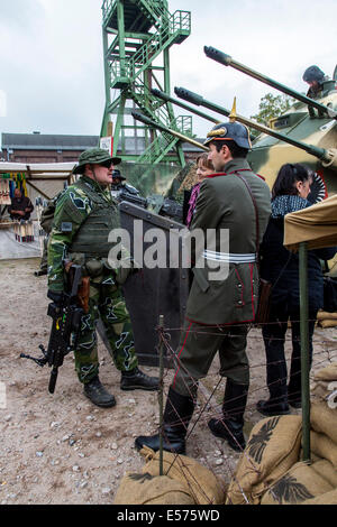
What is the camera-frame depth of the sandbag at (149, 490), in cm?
177.7
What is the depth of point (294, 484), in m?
1.619
